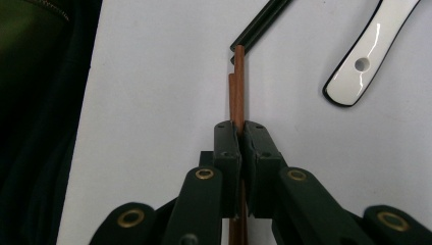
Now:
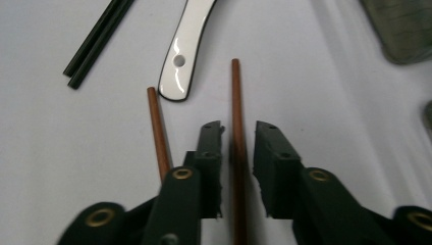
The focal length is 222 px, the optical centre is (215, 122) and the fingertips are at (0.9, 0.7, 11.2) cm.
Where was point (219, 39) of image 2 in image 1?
[397, 48]
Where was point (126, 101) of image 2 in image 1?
[285, 91]
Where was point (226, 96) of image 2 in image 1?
[393, 114]
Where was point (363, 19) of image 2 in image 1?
out of view
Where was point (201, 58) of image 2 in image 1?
[382, 66]
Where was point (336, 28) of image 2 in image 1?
out of view
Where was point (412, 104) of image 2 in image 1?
out of view
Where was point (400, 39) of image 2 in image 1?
out of view
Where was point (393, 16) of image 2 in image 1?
out of view
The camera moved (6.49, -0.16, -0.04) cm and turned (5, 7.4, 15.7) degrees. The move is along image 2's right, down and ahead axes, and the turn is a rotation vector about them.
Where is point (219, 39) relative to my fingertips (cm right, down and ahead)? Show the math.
In image 1: (397, 48)
Lens distortion: small
With the camera's turn undone = (397, 48) rotated by (-5, -7.4, -15.7) degrees = (329, 37)
Shift in x = 329 - 219 = 110 px
Pixels from centre = 329 - 215 = 114 px
Depth = (focal length * move right - pixels from centre * move ahead) / shift = (222 * 6.49 - 114 * (-0.04)) / 110 = (1440.78 - (-4.56)) / 110 = 1445.34 / 110 = 13.1 cm
Right of the camera = (x - centre x) * depth / focal length = (219 - 215) * 13.1 / 222 = 0.2 cm
Down from the camera = (y - centre y) * depth / focal length = (39 - 122) * 13.1 / 222 = -4.9 cm
From the fingertips = (right, down, depth) - fingertips = (0.2, -4.9, 13.1) - (0.9, 0.7, 11.2) = (-0.7, -5.6, 1.9) cm
Would the fingertips close on that exact spot? no
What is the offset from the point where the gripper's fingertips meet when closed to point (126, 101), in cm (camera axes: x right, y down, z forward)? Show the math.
In image 1: (285, 91)
Lens distortion: small
With the camera's turn undone = (285, 91) rotated by (-5, -7.4, -15.7) degrees = (246, 98)
Shift in x = 246 - 126 = 120 px
Pixels from centre = 246 - 215 = 31 px
Depth = (focal length * move right - pixels from centre * move ahead) / shift = (222 * 6.49 - 31 * (-0.04)) / 120 = (1440.78 - (-1.24)) / 120 = 1442.02 / 120 = 12.0 cm
Right of the camera = (x - centre x) * depth / focal length = (126 - 215) * 12.0 / 222 = -4.8 cm
Down from the camera = (y - centre y) * depth / focal length = (101 - 122) * 12.0 / 222 = -1.1 cm
From the fingertips = (right, down, depth) - fingertips = (-4.8, -1.1, 12.0) - (0.9, 0.7, 11.2) = (-5.7, -1.8, 0.8) cm
Would the fingertips close on that exact spot? no
